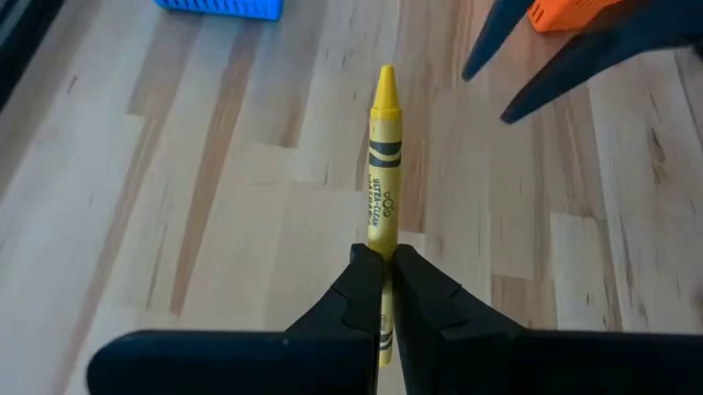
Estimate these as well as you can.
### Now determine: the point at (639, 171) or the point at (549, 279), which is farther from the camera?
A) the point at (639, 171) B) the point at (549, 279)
A

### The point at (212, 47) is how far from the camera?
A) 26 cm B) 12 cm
A

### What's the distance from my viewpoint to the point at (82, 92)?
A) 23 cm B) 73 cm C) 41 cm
A

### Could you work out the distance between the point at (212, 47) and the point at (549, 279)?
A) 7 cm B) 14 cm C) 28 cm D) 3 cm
C

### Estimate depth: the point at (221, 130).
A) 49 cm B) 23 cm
B

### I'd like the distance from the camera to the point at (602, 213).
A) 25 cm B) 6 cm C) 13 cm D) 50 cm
A

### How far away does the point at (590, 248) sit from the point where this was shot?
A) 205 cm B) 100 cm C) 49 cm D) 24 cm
D

